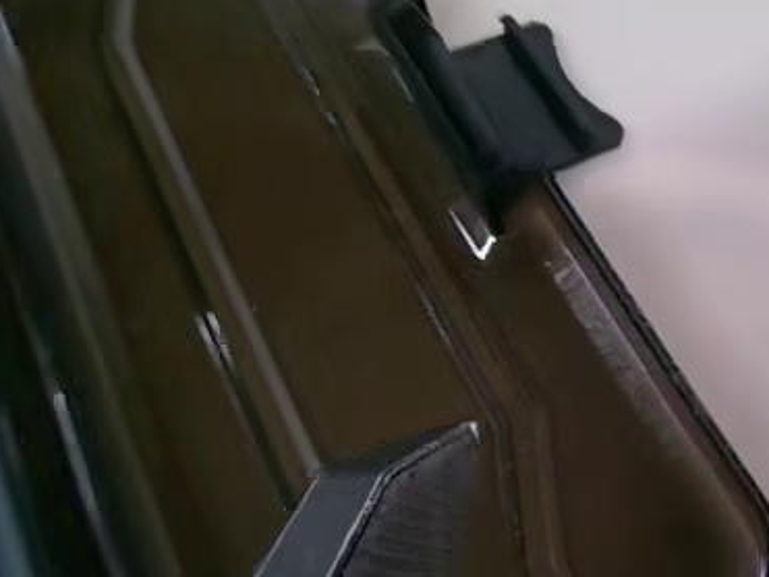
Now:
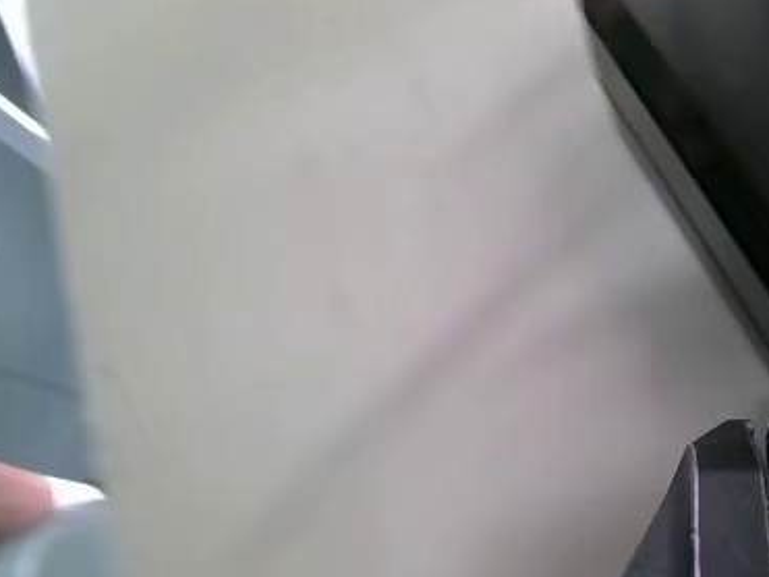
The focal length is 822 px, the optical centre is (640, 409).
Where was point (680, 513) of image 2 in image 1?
on the gripper
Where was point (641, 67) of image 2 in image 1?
moved
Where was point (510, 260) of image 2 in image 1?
out of view
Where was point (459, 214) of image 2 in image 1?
out of view
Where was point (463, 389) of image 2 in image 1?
out of view
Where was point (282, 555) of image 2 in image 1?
out of view
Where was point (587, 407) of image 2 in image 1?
out of view
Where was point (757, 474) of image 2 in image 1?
on the gripper
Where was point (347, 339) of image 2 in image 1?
out of view
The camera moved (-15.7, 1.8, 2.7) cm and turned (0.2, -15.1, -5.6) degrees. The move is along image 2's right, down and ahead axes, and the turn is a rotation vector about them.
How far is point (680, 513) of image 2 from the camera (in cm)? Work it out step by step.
In image 1: it moves with the camera, so can't triangulate
Estimated depth ≈ 7.3 cm
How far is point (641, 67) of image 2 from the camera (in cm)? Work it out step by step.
In image 1: it moved, so can't triangulate
Estimated depth ≈ 11.4 cm
